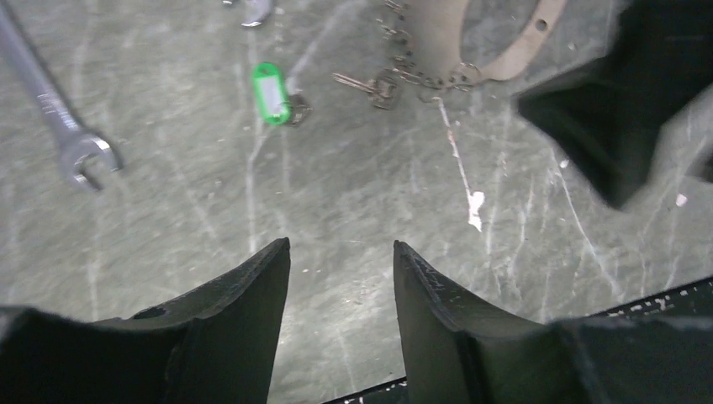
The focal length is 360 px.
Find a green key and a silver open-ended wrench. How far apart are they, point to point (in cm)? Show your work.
Green key: at (268, 82), depth: about 28.5 cm
Silver open-ended wrench: at (80, 143), depth: about 28.6 cm
Difference across the image: about 15.8 cm
Depth difference = 28.6 - 28.5 = 0.1 cm
Distance = sqrt(difference across the image^2 + depth difference^2) = sqrt(15.8^2 + 0.1^2) = 15.8 cm
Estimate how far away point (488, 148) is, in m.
0.30
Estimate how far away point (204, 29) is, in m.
0.28
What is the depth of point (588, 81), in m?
0.14
